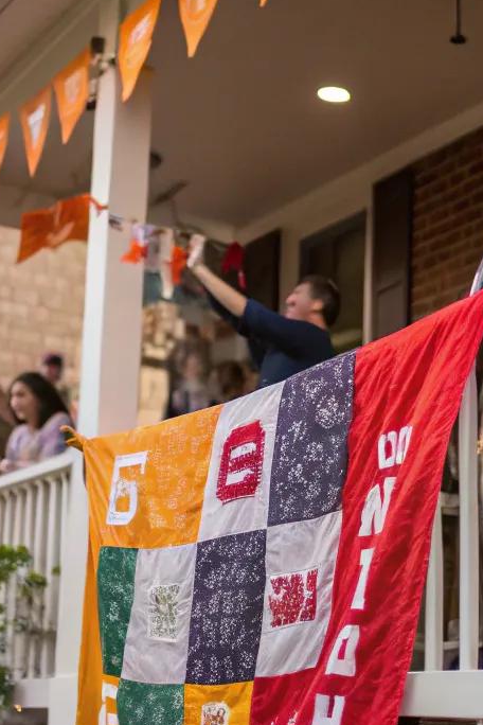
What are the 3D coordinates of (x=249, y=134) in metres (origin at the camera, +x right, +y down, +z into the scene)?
(0.05, -1.30, 8.29)

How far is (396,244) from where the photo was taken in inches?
323

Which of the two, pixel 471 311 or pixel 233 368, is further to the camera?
pixel 233 368

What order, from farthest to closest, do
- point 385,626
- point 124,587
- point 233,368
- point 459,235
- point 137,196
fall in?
point 233,368 > point 459,235 > point 137,196 > point 124,587 > point 385,626

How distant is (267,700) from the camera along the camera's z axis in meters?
4.10

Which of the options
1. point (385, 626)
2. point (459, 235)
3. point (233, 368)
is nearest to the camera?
point (385, 626)

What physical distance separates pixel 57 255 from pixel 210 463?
8822 mm

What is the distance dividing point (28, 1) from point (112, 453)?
8.17ft

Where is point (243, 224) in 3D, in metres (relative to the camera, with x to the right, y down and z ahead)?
(0.01, -0.93, 9.82)

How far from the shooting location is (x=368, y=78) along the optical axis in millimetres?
7479

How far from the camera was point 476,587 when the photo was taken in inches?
149

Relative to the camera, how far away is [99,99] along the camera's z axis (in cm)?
645

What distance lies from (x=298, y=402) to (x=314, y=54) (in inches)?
131

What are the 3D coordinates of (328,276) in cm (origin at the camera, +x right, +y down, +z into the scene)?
(55, -54, 917)

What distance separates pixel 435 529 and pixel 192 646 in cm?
116

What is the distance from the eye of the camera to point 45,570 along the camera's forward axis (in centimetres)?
630

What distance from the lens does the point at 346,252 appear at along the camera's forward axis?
8963 mm

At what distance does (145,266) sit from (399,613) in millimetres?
2874

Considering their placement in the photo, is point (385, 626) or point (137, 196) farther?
point (137, 196)

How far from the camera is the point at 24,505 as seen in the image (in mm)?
6568

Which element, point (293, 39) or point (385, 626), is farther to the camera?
point (293, 39)

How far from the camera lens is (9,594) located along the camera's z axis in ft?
21.1

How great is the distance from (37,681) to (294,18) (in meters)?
3.21
